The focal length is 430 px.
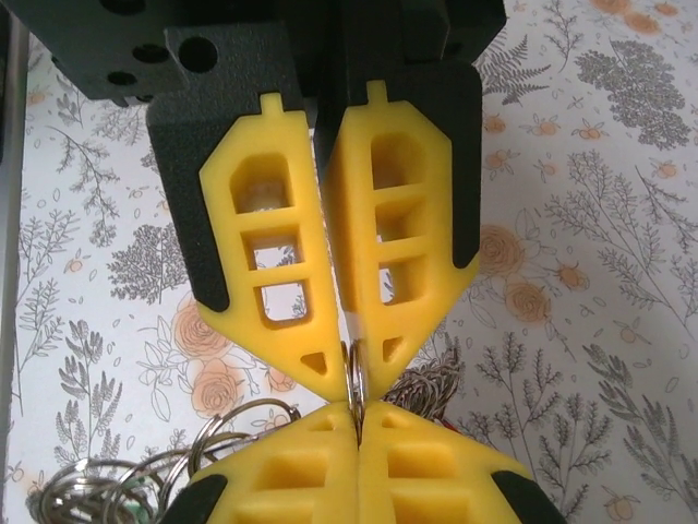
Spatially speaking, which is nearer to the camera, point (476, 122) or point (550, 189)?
point (476, 122)

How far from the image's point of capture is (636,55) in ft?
1.272

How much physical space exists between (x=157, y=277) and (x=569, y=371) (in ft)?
0.871

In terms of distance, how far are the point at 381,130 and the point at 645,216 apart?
30.9 cm

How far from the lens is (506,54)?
38.4cm

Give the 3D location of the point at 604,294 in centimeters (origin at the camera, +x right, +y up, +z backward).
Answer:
(16.7, -2.1, -27.9)

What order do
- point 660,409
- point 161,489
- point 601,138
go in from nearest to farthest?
point 161,489 < point 660,409 < point 601,138

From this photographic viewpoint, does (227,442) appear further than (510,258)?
No

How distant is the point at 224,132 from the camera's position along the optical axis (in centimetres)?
7.3

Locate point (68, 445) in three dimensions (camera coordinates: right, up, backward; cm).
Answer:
(-15.6, -10.1, -23.1)

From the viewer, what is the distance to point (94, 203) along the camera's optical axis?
0.990 ft

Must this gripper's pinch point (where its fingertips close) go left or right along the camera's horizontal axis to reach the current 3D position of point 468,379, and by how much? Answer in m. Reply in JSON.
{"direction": "right", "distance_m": 0.068}

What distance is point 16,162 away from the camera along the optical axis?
0.317m

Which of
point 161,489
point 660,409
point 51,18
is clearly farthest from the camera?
point 660,409

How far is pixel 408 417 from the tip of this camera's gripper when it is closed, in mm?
16

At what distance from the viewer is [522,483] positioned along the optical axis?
0.060 metres

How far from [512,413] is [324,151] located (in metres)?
0.205

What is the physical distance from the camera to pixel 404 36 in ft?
0.248

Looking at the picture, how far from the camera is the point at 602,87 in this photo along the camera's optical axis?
367 mm

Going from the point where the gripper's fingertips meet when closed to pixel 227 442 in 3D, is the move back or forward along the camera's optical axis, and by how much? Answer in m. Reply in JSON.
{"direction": "forward", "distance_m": 0.139}

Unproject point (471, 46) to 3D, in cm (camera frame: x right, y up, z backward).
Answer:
(3.0, 5.5, -10.8)

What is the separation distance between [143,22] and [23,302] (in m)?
0.269

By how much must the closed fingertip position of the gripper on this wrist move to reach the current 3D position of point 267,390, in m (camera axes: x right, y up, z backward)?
(-0.050, -0.039, -0.153)

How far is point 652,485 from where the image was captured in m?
0.229

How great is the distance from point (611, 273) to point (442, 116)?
262 mm

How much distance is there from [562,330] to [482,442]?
0.088 m

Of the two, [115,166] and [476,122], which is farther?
[115,166]
